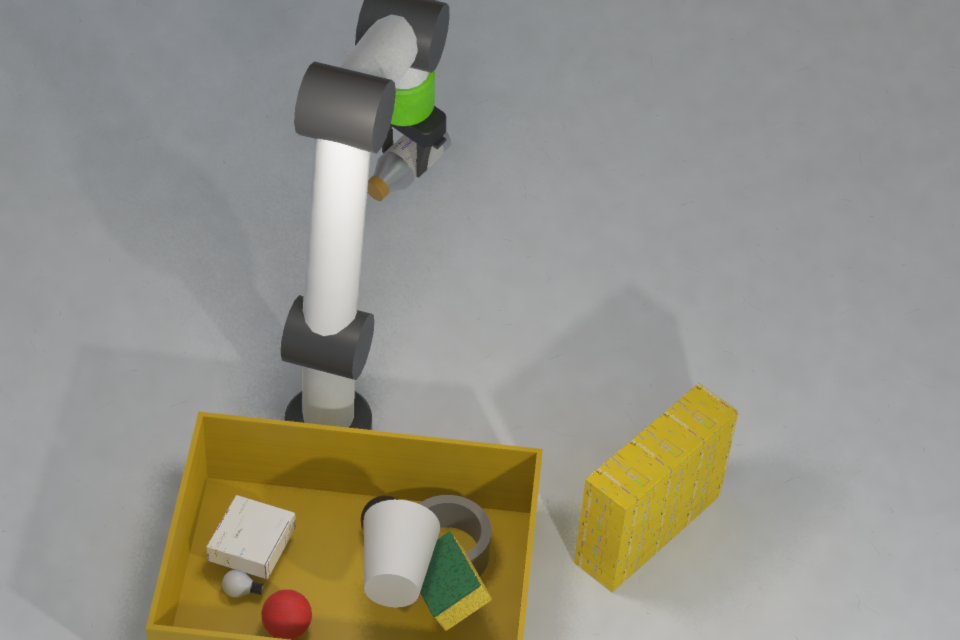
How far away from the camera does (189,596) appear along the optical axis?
2454 mm

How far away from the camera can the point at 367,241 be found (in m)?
2.841

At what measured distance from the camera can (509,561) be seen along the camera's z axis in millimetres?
2507

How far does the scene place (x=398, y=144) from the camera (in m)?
2.650

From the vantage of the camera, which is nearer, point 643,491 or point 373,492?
point 643,491

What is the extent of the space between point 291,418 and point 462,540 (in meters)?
0.259

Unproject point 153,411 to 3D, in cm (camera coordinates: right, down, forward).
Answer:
(-40.0, 11.2, 263.4)

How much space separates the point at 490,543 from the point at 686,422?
0.275 m

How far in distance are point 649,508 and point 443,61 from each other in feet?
3.002

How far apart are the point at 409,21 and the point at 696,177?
67.6 cm

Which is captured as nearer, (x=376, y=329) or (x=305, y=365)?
(x=305, y=365)

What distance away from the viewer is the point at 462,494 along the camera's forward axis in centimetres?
254.1

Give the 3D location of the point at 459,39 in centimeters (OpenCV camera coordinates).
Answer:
(-3.0, -40.7, 311.8)

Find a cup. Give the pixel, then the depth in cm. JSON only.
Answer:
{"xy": [397, 550], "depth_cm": 233.9}

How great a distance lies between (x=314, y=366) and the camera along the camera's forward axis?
2.475 metres

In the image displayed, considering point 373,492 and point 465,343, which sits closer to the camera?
point 373,492

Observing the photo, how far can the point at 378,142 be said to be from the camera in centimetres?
229.8

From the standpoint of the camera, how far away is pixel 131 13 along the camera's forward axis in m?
3.121
